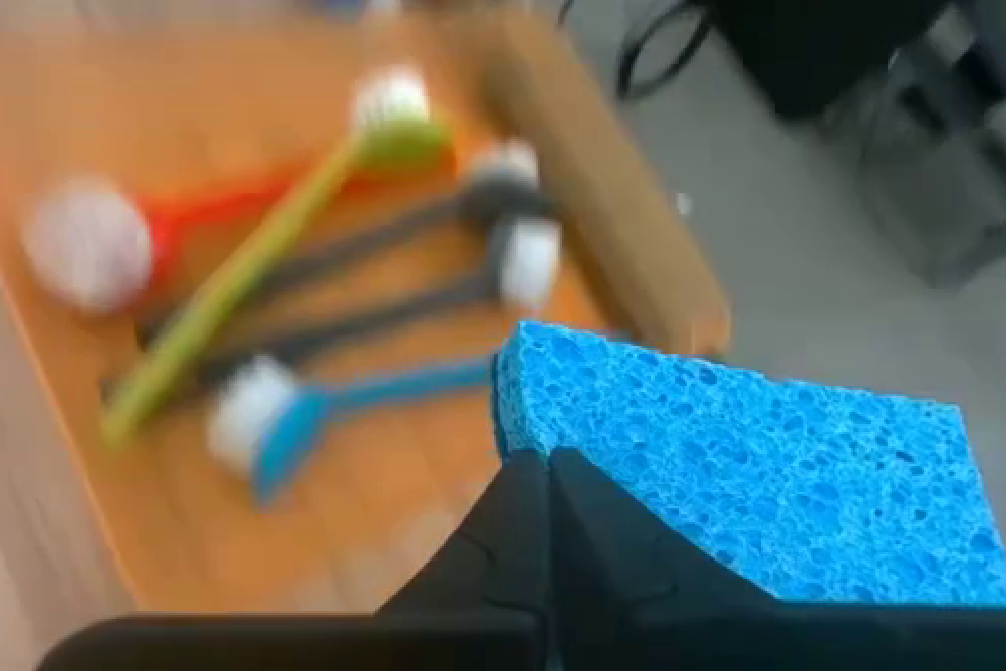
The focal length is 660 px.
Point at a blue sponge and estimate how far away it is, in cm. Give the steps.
Pixel: (814, 479)
Edge pixels: (498, 428), (994, 527)
Size in pixels = sqrt((994 - 498)^2 + (527 - 428)^2) = 506 px
True size: about 9.9 cm
Depth = focal length * true size / size in pixels = 660 * 9.9 / 506 = 12.9 cm
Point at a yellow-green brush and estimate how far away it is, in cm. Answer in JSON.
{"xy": [398, 139], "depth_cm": 27.8}
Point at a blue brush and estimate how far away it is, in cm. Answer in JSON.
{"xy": [274, 412], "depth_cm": 22.2}
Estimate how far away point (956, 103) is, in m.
2.310
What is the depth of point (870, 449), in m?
0.127
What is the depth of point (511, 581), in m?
0.063
